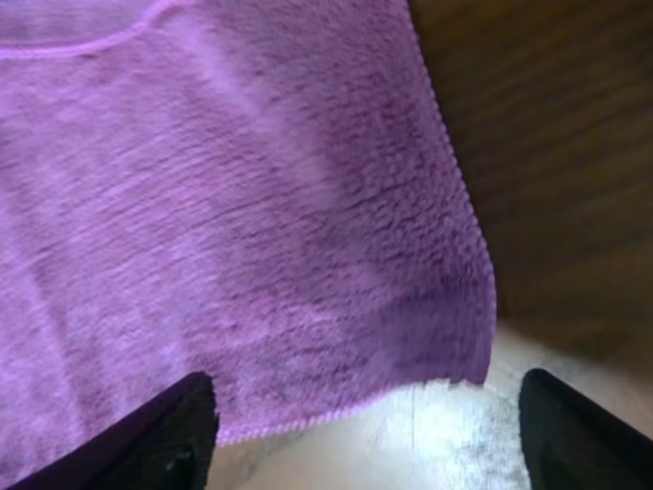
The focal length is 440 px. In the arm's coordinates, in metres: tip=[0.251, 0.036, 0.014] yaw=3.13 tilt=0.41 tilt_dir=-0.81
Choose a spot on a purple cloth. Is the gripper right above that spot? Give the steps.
Purple cloth: pixel (200, 208)
Where the gripper would land: (391, 357)
Offset right in the image ~ -0.056 m
Offset up in the image ~ 0.039 m
Image right, in the arm's axes = (cos(yaw), sin(yaw)) = (cos(3.13), sin(3.13)) = (-1.000, 0.012)
Image up, in the arm's axes = (-sin(yaw), cos(yaw)) = (-0.012, -1.000)
Move = offset right * image right + offset up * image up = -0.056 * (-1.000, 0.012) + 0.039 * (-0.012, -1.000) = (0.056, -0.040) m
Goal = tip + move = (0.251, 0.036) + (0.056, -0.040) = (0.307, -0.004) m
Distance to move = sqrt(0.056**2 + (-0.040)**2) = 0.069 m
Lined up (within 0.02 m)? 0.069 >= 0.02, so no
